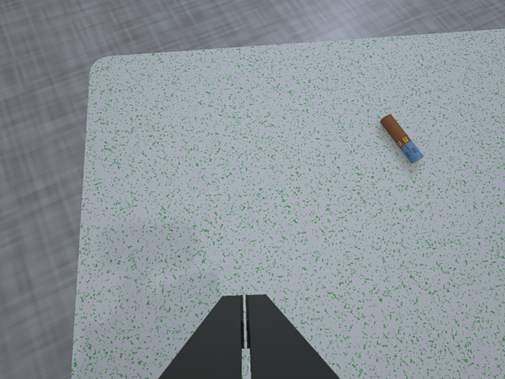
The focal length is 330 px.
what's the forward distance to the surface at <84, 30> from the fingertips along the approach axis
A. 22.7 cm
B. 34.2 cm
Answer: A.
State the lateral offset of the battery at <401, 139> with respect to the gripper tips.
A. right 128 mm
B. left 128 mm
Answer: A.
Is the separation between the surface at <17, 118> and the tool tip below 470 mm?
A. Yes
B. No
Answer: A.
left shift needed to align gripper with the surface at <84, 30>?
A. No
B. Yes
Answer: B.
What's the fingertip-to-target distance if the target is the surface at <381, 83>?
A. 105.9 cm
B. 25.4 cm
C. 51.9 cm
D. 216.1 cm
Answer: B.
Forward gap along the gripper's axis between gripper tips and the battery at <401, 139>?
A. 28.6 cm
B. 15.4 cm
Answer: B.
